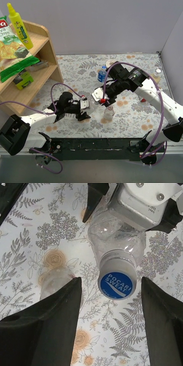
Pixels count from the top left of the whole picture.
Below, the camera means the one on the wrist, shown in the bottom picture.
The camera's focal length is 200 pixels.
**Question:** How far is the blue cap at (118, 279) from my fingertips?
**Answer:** It measures 0.6 centimeters.

